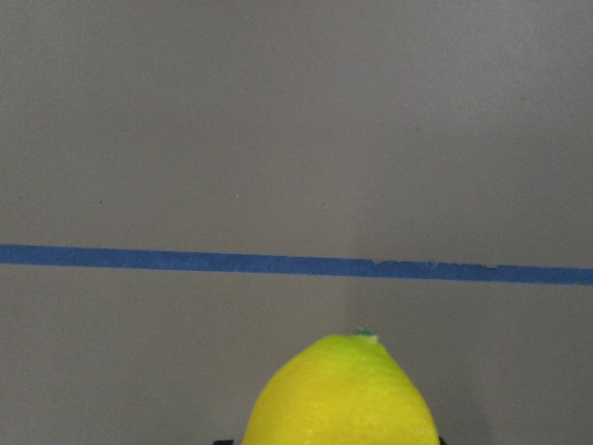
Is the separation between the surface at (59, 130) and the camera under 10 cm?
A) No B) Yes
A
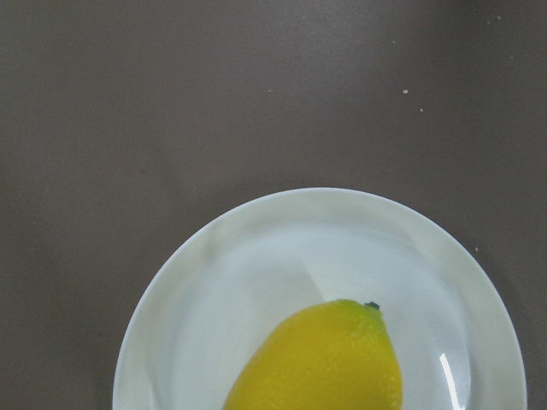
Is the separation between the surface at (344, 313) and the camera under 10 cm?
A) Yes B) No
B
